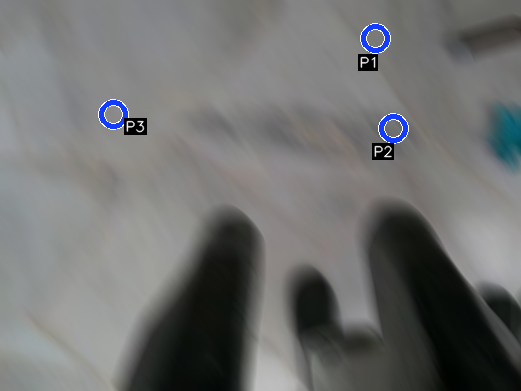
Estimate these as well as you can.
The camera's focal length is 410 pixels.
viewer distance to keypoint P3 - 69.1 cm.
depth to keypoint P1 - 66.6 cm.
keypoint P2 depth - 65.3 cm.
